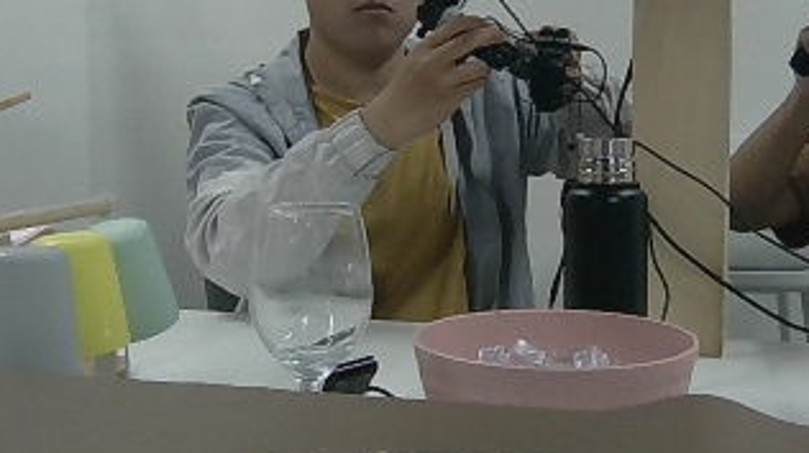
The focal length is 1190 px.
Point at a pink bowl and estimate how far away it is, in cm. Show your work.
Location: (456, 367)
Edges: (418, 359), (695, 359)
Size in the image = 695 - 418 = 277 px
Real size ≈ 17.9 cm
Depth = focal length · real size / size in the image = 1190 · 17.9 / 277 = 76.9 cm
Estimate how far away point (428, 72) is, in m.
1.155
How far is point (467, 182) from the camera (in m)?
1.457
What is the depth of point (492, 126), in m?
1.482
